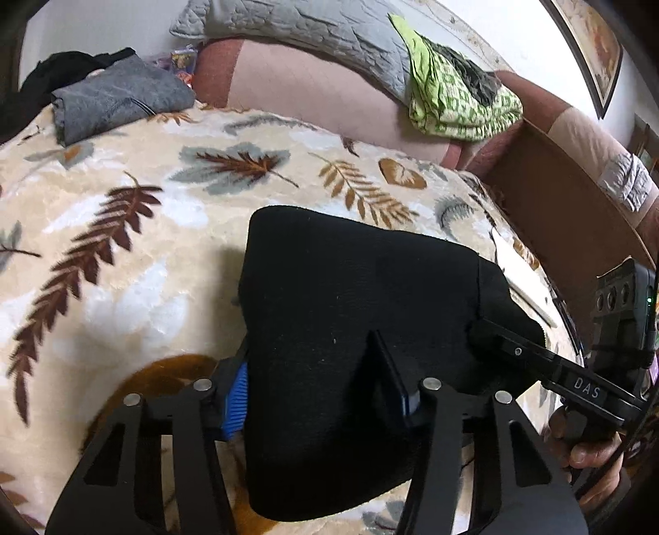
Work out which of the surface at 386,432 and the surface at 505,357 is closer to the camera.
(A) the surface at 505,357 (B) the surface at 386,432
Answer: (B)
I need the depth offset of the surface at 297,356 relative to the surface at 274,470, please.
(A) 1.1 inches (B) 1.8 inches (C) 2.8 inches (D) 4.3 inches
Answer: (A)
What's the distance from my viewpoint to the surface at 300,189?
(A) 11.2 inches (B) 22.0 inches (C) 42.9 inches (D) 5.7 inches
Answer: (A)
Can you tell how far the surface at 327,145 is from the camera?
(A) 32.8 inches (B) 16.0 inches
Answer: (B)
How far is the surface at 207,314 located from the surface at 386,432?
(A) 2.7 inches (B) 9.1 inches (C) 4.9 inches
Answer: (C)
How much distance separates the camera from the surface at 207,314?
(A) 6.0 inches (B) 9.2 inches
Answer: (A)
Please determine how far apart the surface at 297,356 and the surface at 505,357 are.
(A) 5.3 inches (B) 9.1 inches (C) 3.1 inches (D) 15.7 inches
Answer: (A)
